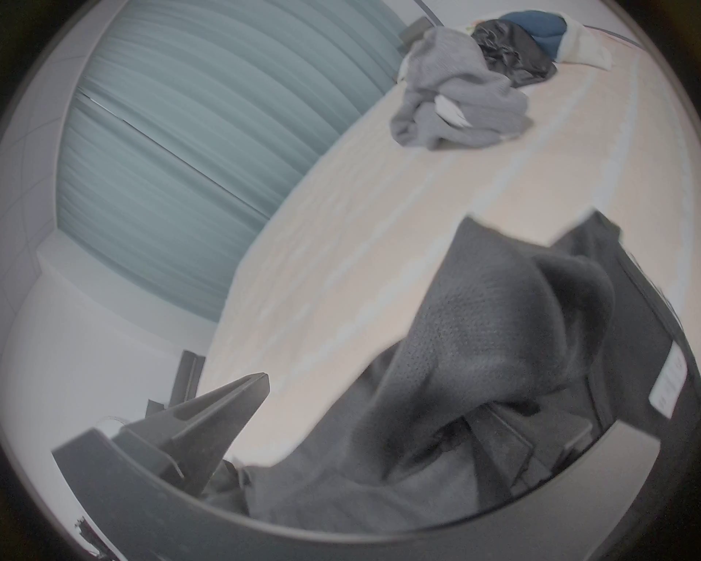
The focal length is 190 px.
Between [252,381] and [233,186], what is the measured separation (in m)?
1.49

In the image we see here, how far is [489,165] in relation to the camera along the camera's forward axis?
13.3cm

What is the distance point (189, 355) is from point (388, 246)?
7.991 feet

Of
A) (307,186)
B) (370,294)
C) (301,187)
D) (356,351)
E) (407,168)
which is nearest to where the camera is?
(356,351)

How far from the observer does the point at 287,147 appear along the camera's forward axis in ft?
3.42

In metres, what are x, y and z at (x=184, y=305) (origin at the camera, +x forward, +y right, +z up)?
(1.762, -1.922, -0.289)

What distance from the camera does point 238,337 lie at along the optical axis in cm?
42.4

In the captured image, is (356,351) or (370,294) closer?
(356,351)

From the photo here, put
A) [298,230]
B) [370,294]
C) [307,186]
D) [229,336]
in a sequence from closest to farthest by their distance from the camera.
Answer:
1. [370,294]
2. [298,230]
3. [229,336]
4. [307,186]

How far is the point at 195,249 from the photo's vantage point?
136.0cm

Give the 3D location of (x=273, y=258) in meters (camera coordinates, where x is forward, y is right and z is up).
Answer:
(0.491, -0.206, 0.060)

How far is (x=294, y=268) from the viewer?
0.34 m

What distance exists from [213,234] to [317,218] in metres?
1.42

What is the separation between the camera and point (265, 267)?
0.52 meters

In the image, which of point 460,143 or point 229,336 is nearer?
point 460,143

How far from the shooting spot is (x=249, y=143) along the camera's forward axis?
964 millimetres

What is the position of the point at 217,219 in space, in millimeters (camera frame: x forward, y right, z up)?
(1247, -1032, 476)

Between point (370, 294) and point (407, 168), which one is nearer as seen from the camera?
point (370, 294)

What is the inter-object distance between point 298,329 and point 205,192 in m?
1.48

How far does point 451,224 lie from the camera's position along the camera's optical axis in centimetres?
14.0

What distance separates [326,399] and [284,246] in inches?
15.64

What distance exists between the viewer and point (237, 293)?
28.63 inches

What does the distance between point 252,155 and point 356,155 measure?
40.26 inches
